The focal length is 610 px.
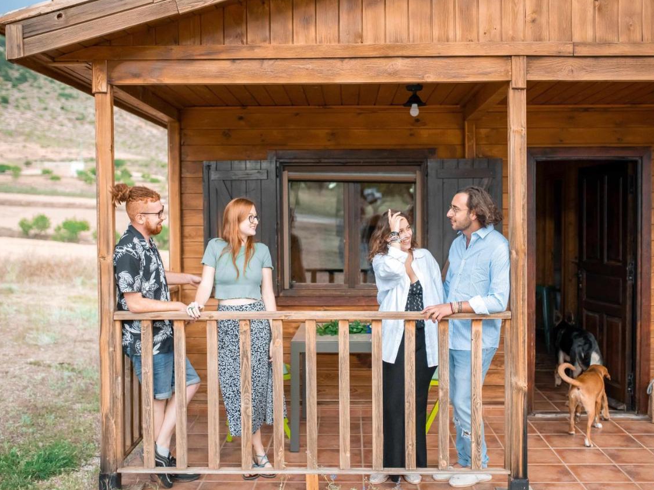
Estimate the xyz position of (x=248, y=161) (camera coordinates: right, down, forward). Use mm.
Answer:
(-624, -671, 4911)

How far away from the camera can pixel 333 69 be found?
11.3 feet

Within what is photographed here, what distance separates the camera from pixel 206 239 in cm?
492

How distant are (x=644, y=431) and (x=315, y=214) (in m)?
3.13

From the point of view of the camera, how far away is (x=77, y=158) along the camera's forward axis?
22764 millimetres

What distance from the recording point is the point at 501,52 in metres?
3.37

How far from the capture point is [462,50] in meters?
3.38

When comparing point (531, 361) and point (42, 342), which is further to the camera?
point (42, 342)

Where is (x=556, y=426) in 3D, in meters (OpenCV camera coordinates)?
(1.76, 1.39, 4.66)

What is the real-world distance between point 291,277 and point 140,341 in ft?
6.40

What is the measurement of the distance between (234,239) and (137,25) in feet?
4.11

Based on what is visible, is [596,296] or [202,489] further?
[596,296]

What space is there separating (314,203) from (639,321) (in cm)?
286

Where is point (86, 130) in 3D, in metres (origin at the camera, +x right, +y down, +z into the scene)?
(-9.93, -4.74, 25.43)

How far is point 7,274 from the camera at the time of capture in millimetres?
14857

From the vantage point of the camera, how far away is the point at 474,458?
3.37 m

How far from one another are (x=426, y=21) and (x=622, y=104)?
2.37 metres

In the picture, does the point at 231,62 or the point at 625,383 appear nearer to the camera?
the point at 231,62

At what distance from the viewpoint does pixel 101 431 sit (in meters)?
3.43

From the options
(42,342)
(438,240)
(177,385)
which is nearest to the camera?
(177,385)

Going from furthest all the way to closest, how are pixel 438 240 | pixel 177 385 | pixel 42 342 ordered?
pixel 42 342
pixel 438 240
pixel 177 385

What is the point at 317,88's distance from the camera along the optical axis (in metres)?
4.42

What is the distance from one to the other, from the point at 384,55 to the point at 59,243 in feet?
56.0
